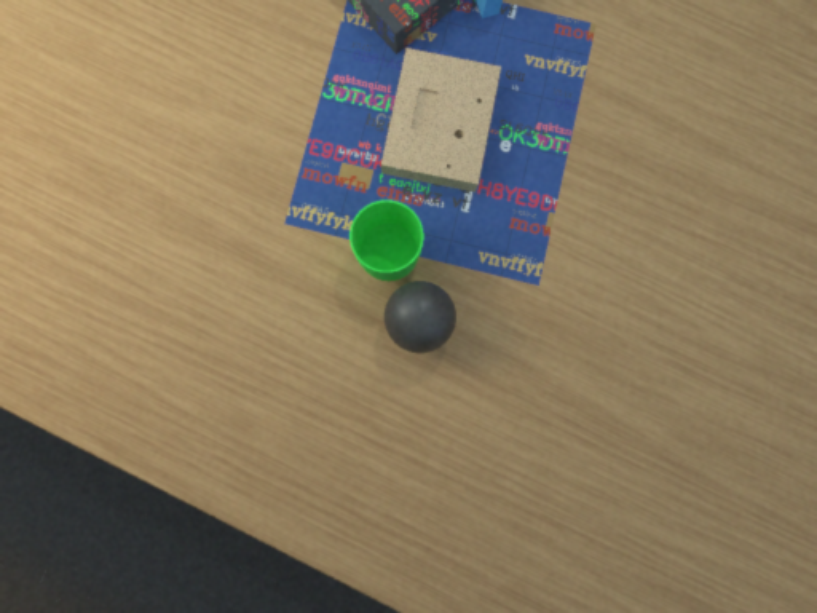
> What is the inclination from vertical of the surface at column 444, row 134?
90°
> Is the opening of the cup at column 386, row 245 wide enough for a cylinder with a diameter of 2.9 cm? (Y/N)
Y
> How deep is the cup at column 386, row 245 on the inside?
6.1 cm
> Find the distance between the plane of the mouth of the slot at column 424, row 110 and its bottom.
0.4 cm
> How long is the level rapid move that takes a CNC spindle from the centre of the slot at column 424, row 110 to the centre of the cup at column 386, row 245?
14.1 cm
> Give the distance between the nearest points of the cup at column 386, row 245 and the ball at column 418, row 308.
1.0 cm
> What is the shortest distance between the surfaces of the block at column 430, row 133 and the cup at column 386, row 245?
4.6 cm
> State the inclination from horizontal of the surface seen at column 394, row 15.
1°
